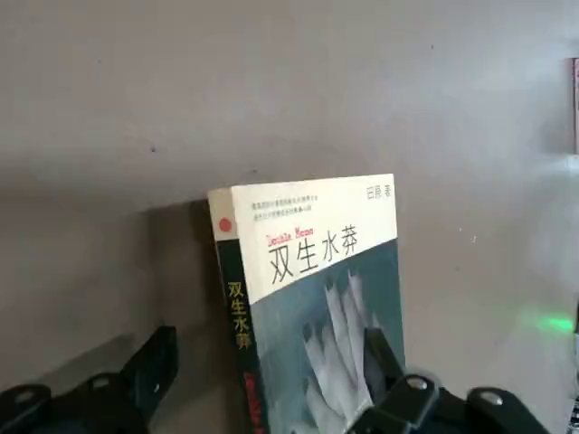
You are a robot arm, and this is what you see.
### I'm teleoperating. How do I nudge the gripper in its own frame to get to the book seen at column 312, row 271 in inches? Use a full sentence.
The book seen at column 312, row 271 is 0.8 inches to the right, 0.8 inches up and 1.4 inches forward.

